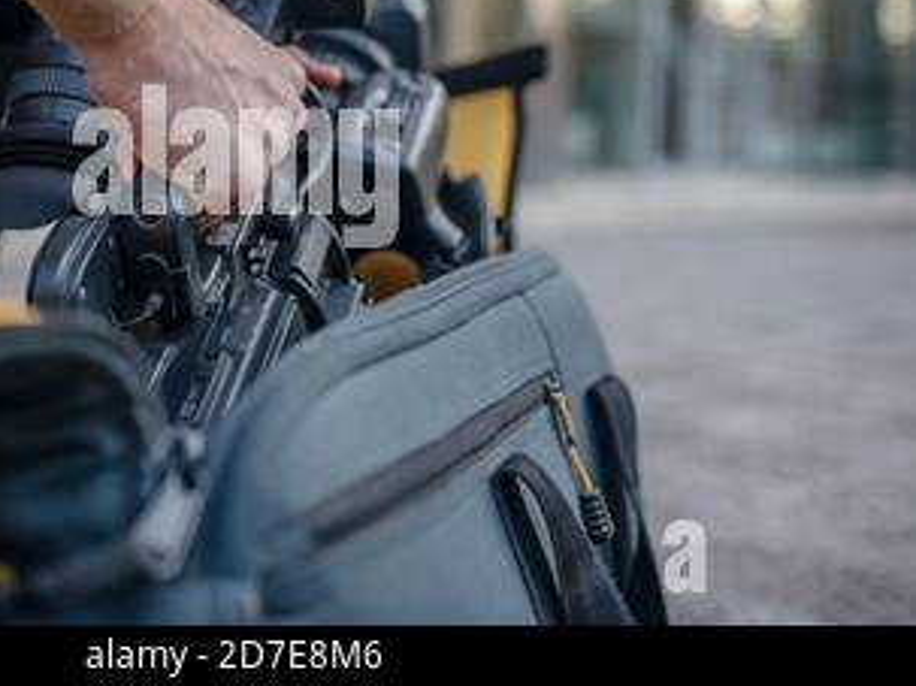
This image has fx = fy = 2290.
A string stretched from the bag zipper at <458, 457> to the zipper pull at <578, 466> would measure 21 cm.
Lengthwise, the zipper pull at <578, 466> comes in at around 9 cm.
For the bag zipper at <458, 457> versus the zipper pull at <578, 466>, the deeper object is the zipper pull.
